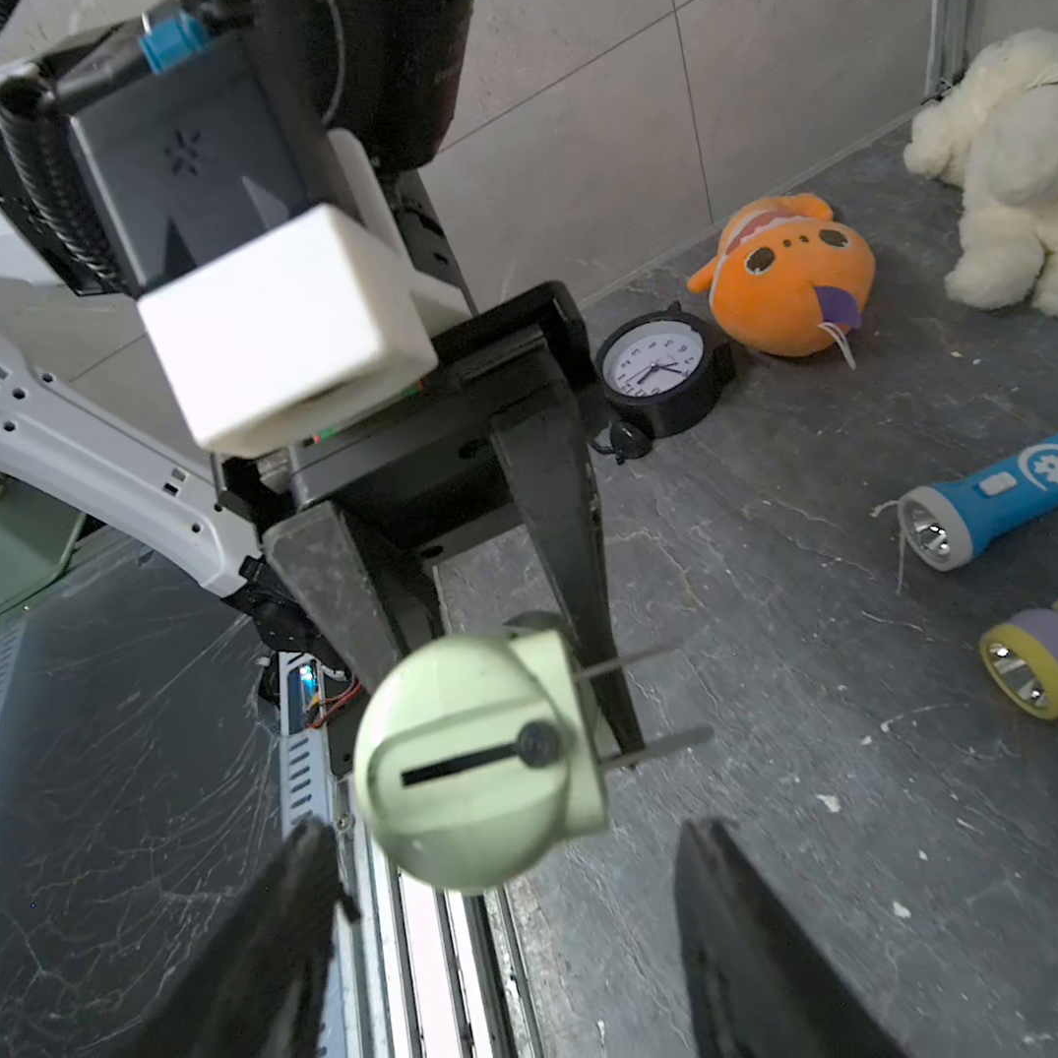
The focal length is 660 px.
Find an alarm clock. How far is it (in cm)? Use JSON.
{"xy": [663, 366], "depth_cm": 55.8}
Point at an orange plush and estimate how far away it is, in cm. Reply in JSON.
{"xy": [788, 277], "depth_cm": 48.4}
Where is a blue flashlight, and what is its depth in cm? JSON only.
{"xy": [953, 519], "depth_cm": 37.9}
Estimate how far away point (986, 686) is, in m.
0.364
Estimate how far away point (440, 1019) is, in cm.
37.7
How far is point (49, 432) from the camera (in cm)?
37.6
